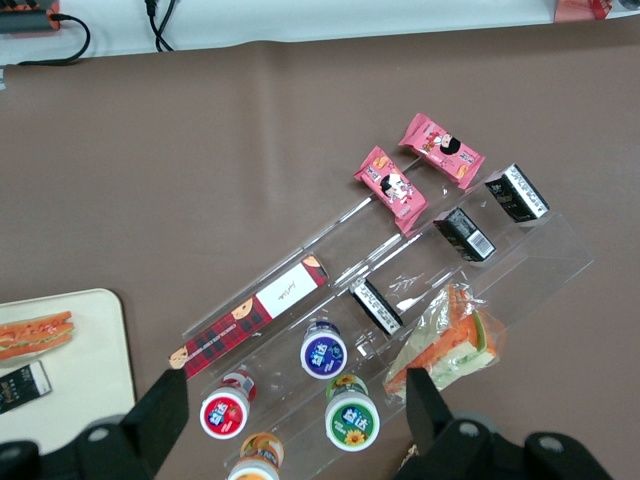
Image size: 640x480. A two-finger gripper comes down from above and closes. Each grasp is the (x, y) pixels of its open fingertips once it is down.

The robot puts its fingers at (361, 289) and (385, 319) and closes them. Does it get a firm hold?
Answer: No

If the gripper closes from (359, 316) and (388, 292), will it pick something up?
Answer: Yes

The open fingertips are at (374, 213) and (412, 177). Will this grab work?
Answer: Yes

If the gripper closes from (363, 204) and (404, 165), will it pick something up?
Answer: Yes

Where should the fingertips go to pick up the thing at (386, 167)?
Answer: [[367, 207], [409, 173]]

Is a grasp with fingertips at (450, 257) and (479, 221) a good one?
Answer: Yes

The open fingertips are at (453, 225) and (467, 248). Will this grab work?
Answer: No

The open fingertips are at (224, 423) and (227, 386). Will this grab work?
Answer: No

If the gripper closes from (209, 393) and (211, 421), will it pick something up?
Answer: No

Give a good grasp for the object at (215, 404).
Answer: [[202, 389], [256, 420]]

